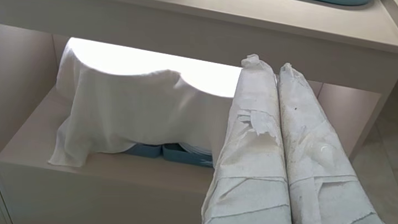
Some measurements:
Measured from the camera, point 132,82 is 854 millimetres away.
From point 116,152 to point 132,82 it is 221 millimetres.
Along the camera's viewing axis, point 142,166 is 965 millimetres out.
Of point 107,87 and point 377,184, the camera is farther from point 377,184.
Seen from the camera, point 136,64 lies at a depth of 874 millimetres.
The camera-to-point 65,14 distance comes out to 635 millimetres.
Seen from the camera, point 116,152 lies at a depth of 977 millimetres.
